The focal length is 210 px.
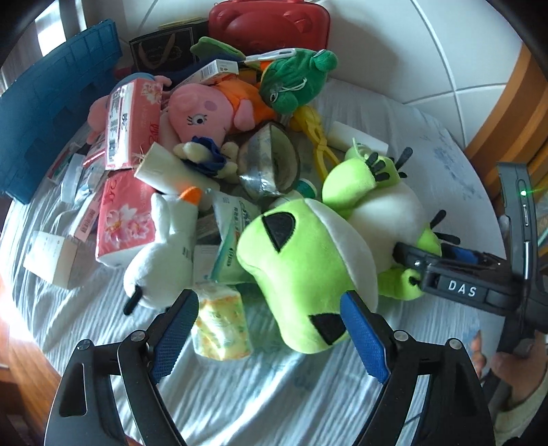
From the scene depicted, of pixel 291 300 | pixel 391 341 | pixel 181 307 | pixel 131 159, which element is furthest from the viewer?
pixel 131 159

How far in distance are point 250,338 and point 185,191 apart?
168 mm

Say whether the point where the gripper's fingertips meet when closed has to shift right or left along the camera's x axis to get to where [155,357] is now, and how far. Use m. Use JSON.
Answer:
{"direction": "left", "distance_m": 0.043}

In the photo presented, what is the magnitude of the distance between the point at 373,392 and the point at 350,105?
55.0 centimetres

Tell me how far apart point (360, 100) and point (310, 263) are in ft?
1.686

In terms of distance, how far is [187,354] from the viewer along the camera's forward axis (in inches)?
7.45

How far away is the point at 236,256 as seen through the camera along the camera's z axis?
19.6cm

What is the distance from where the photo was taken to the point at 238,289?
8.82 inches

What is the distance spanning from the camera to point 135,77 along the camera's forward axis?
229 mm

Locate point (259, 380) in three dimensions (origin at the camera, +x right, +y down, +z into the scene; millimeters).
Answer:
(-11, 151, 182)

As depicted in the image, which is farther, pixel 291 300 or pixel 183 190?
pixel 183 190

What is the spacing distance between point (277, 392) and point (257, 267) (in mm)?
141

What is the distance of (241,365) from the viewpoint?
18.9 cm

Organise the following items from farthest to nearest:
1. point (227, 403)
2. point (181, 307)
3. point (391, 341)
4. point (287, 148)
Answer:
point (287, 148)
point (227, 403)
point (181, 307)
point (391, 341)

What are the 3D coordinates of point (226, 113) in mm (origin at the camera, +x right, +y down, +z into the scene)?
(-60, -165, 249)

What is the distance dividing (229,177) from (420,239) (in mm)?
222

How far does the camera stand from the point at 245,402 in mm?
169

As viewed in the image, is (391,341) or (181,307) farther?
(181,307)

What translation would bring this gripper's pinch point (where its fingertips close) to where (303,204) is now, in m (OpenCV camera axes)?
(0.026, -0.058, 0.030)

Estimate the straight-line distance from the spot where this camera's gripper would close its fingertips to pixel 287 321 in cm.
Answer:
3.6

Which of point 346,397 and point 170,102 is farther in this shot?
point 170,102

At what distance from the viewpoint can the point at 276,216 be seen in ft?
0.541

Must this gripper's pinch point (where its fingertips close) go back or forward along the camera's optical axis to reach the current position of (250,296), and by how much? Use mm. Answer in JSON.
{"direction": "forward", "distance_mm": 91}

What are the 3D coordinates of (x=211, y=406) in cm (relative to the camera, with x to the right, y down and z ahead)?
(-6.3, 18.3, 16.5)

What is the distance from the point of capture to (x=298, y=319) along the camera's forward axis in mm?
140

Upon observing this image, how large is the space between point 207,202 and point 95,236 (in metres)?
0.198

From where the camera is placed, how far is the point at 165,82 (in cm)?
28.1
